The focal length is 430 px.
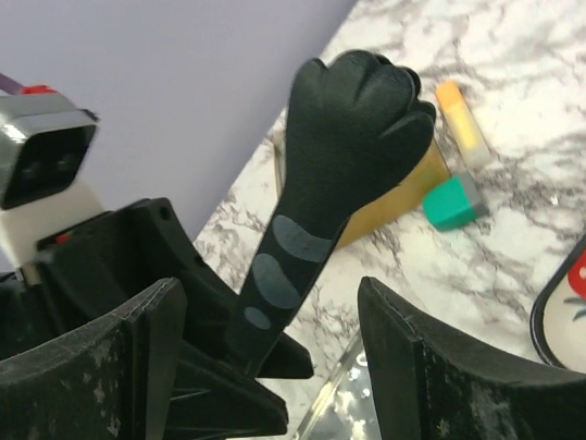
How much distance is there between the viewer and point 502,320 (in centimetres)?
34.2

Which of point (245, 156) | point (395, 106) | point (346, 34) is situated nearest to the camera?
point (395, 106)

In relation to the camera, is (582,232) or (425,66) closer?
(582,232)

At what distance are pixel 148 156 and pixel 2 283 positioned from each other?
49.0 centimetres

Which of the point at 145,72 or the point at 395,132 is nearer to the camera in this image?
the point at 395,132

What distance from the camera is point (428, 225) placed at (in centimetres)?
42.8

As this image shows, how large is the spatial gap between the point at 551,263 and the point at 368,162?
29.0 cm

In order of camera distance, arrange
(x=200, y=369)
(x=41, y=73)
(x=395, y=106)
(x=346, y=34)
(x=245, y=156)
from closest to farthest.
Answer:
1. (x=395, y=106)
2. (x=200, y=369)
3. (x=41, y=73)
4. (x=346, y=34)
5. (x=245, y=156)

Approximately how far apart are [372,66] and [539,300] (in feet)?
0.902

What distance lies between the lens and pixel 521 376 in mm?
62

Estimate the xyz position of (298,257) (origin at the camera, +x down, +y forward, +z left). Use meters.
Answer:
(0.013, 0.145, -0.002)

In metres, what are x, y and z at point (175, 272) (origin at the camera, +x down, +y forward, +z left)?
(0.028, 0.222, 0.062)

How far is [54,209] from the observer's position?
0.621 ft

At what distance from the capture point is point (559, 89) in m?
0.402

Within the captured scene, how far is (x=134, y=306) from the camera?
113 millimetres

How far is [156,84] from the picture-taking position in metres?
0.644

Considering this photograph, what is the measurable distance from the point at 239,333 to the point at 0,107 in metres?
0.126

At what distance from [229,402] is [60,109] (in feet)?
0.467

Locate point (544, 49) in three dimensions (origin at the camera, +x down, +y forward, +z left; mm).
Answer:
(-170, 433, -252)

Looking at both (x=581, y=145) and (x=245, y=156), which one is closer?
(x=581, y=145)

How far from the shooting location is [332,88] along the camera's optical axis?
0.117m

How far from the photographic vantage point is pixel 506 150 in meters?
0.409

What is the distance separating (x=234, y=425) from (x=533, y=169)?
0.340m
